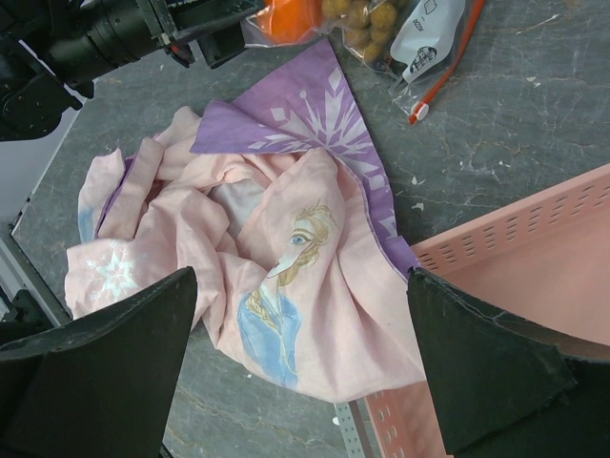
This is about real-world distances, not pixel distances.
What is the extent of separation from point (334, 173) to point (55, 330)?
0.848 feet

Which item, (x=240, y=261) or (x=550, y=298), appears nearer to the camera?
(x=550, y=298)

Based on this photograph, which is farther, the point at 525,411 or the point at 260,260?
the point at 260,260

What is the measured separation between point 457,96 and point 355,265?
20.7cm

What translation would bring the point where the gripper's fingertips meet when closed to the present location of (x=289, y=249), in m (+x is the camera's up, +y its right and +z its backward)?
(0.003, -0.009, -0.120)

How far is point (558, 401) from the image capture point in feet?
0.201

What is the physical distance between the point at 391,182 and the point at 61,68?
1.059 ft

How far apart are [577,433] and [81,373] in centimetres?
9.0

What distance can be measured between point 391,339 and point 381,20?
0.837 feet

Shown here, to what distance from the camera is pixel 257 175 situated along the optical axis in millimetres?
381

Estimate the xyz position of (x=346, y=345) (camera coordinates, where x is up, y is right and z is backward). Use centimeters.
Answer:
(-7.4, 2.7, -23.7)

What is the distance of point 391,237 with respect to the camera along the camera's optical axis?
0.865 feet

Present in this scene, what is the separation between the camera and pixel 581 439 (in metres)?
0.060

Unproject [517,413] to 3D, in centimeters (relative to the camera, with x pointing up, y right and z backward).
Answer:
(-3.6, 4.2, -7.3)

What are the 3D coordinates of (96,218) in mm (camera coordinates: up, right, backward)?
(13, -246, -437)

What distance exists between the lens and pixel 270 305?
0.891ft

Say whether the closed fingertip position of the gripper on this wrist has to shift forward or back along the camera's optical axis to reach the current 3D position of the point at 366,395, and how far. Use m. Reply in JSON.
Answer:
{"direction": "forward", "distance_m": 0.087}

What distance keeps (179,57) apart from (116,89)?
1.060ft

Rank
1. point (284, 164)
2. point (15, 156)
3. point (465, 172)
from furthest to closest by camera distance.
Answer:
1. point (15, 156)
2. point (284, 164)
3. point (465, 172)

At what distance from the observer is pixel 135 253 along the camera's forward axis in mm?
336

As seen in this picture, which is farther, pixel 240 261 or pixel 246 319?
pixel 240 261

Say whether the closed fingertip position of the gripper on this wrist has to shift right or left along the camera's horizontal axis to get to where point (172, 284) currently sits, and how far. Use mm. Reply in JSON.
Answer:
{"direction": "left", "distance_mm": 42}

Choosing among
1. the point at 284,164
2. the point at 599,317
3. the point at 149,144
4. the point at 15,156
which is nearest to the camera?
the point at 599,317

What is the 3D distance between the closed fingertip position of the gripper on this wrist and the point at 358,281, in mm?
98

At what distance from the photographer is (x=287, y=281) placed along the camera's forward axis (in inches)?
10.31

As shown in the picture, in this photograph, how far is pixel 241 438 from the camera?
1.178ft

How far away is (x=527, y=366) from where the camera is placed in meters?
0.069
